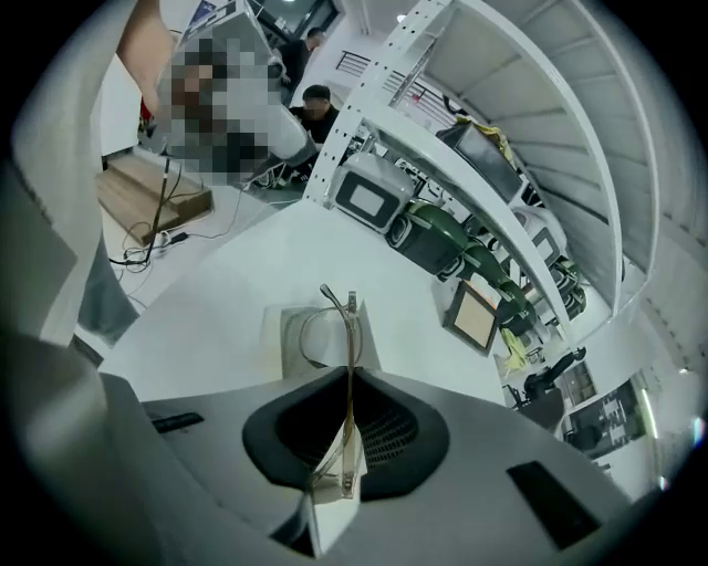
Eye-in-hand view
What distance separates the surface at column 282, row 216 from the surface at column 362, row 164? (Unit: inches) 16.8
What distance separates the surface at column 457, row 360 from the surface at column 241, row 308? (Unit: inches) 13.3
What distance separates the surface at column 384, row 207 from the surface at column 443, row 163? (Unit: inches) 12.4
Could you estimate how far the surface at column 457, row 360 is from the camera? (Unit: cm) 25.7
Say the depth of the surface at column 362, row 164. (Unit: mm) 529
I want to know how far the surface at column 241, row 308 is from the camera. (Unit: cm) 14.9
